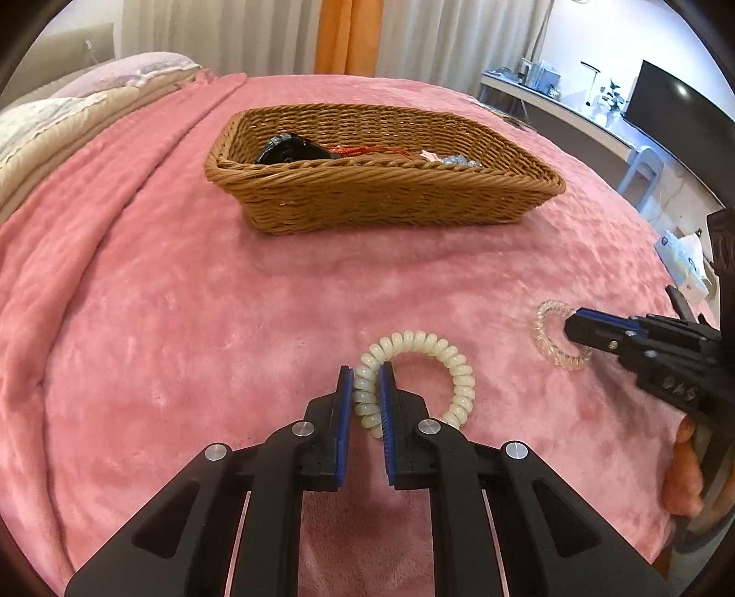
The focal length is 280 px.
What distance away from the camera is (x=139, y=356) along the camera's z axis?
0.111 m

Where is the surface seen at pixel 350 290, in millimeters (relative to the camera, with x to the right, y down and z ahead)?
(-9, -8, 160)

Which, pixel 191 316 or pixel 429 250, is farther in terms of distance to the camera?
pixel 429 250

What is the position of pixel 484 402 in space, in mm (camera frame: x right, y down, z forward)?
(57, 47, 123)

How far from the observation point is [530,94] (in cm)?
118.5

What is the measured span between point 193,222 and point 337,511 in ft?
0.692

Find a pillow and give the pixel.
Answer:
(69, 115)

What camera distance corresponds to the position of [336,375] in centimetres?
12.7

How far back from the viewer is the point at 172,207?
0.193 m

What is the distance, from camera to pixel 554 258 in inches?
8.42

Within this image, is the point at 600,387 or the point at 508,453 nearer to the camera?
the point at 508,453

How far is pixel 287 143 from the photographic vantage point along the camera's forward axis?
17.9 centimetres

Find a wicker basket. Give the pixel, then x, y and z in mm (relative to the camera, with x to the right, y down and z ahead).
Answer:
[381, 202], at (10, -65, 173)

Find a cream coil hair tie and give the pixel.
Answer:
(453, 363)

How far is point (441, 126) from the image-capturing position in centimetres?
28.8

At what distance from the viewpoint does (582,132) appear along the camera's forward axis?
1158mm

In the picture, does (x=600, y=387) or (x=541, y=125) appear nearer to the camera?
(x=600, y=387)

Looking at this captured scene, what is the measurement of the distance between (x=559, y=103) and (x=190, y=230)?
1853 millimetres

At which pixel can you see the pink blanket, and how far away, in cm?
[207,299], 14.1 cm

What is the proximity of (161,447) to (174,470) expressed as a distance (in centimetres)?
1.2

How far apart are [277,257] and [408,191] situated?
91 mm

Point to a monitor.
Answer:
[666,106]
